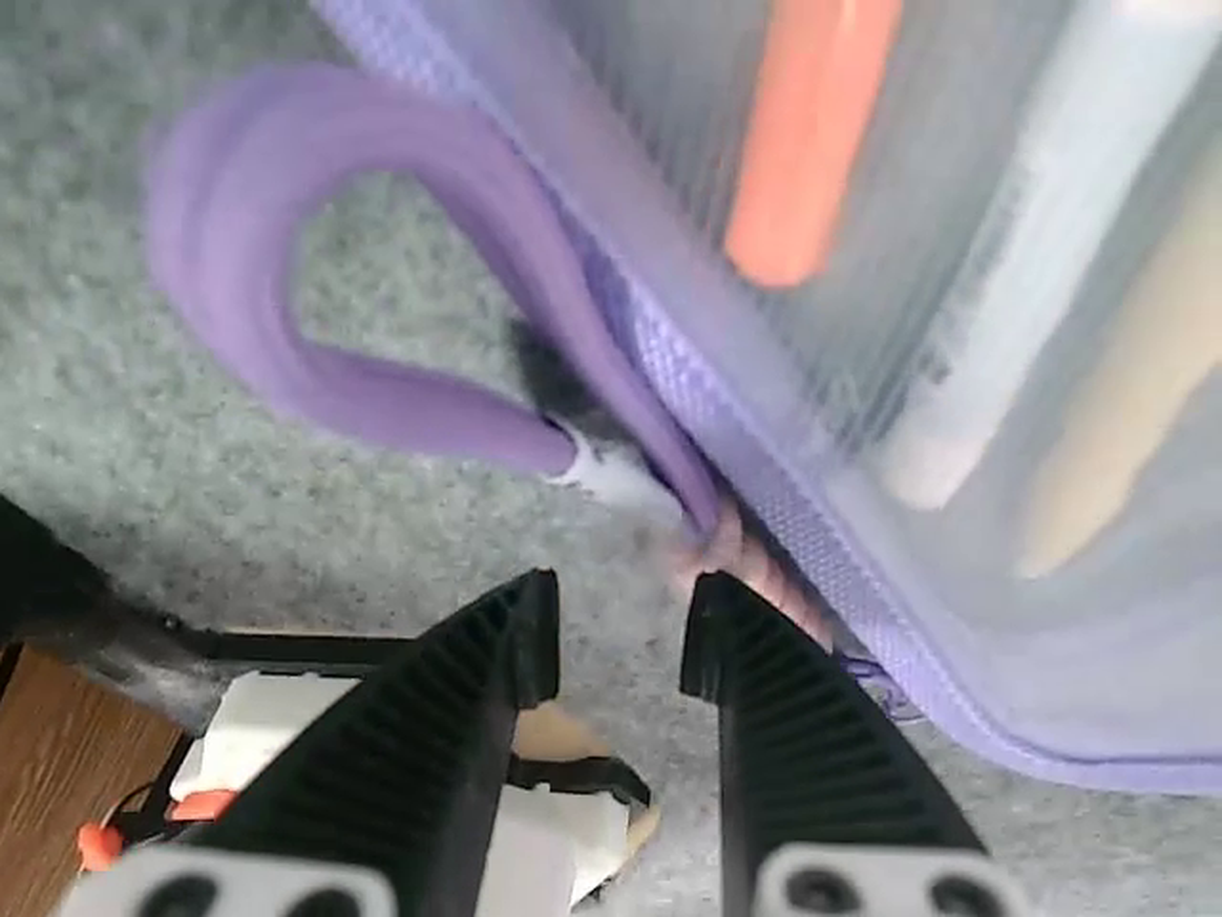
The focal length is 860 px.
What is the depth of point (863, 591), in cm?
13.5
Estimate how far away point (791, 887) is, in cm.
7.1
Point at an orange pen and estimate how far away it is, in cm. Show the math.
Location: (814, 144)
Edge pixels: (749, 123), (858, 150)
Span in the image = √((858 - 749)² + (150 - 123)²) = 112 px
Actual span ≈ 1.3 cm
Distance = focal length · actual span / span in the image = 860 · 1.3 / 112 = 10.0 cm
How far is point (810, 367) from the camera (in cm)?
11.8
